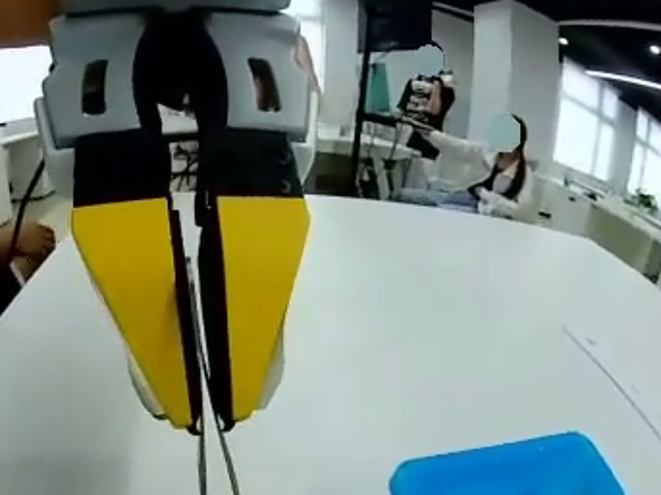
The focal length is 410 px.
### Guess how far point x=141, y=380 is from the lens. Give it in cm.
6.9 centimetres

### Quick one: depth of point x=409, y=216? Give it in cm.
71.7 centimetres

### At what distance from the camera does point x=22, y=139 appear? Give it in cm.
292.4 centimetres

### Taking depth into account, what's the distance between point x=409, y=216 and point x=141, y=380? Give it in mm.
677 millimetres

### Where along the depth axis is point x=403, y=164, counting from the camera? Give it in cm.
239.3 centimetres

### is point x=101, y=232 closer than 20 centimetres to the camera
yes

